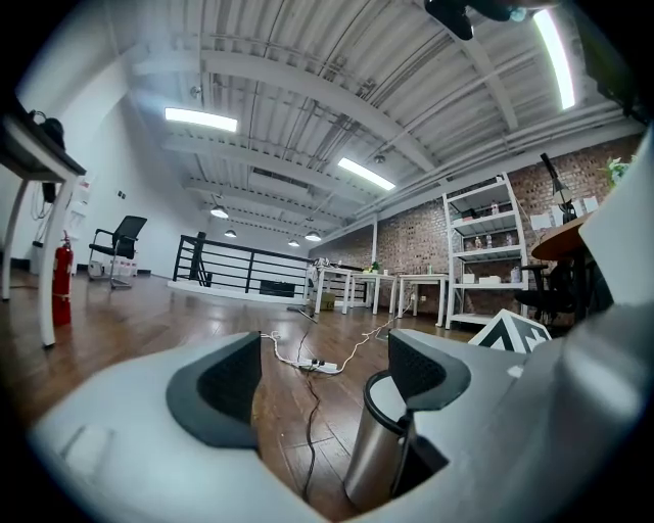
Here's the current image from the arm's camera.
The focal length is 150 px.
Operator: From the camera's point of view, is point x=425, y=237 or point x=300, y=214 farther away?
Robot: point x=300, y=214
Operator: From the camera's point of view, is point x=307, y=180 or point x=302, y=208 farther away?
Robot: point x=302, y=208
Operator: From the camera's point of view, is point x=197, y=331 or point x=453, y=172 farther away?
Robot: point x=453, y=172
